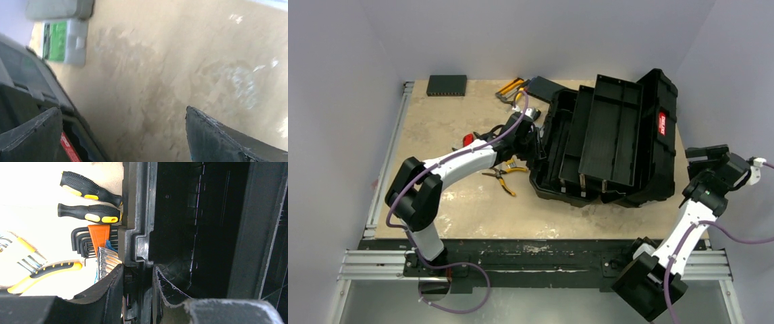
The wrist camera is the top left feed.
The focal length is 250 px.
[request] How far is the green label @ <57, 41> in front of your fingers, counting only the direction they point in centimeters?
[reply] around 30.3 centimeters
